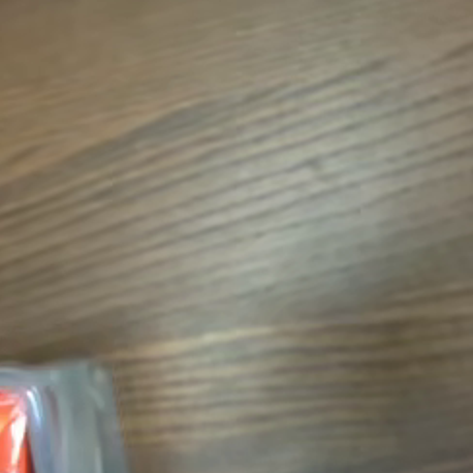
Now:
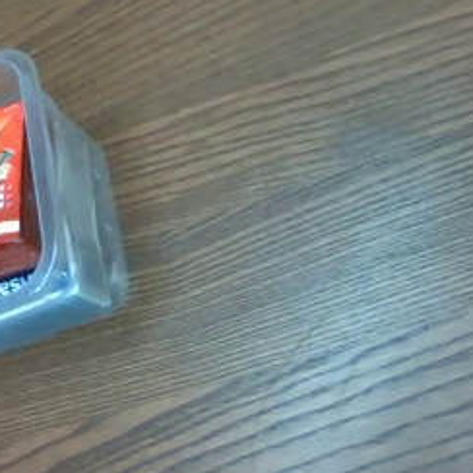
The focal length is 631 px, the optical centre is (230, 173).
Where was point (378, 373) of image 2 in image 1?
out of view
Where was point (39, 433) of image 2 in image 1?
out of view
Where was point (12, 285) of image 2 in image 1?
out of view
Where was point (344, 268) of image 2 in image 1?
out of view
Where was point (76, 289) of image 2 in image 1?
out of view
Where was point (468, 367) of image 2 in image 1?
out of view
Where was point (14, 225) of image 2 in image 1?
out of view
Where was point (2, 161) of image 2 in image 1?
out of view
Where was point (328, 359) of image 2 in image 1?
out of view
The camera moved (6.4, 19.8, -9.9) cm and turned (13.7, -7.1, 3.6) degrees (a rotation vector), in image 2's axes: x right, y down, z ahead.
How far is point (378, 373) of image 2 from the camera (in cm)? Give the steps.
In image 1: out of view, so can't triangulate
Depth ≈ 31.0 cm
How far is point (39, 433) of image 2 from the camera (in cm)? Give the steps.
In image 1: out of view, so can't triangulate
Depth ≈ 35.3 cm
